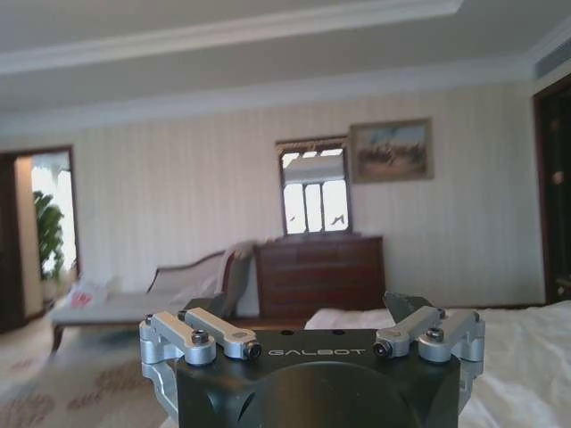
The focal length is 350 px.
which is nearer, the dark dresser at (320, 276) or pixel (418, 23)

pixel (418, 23)

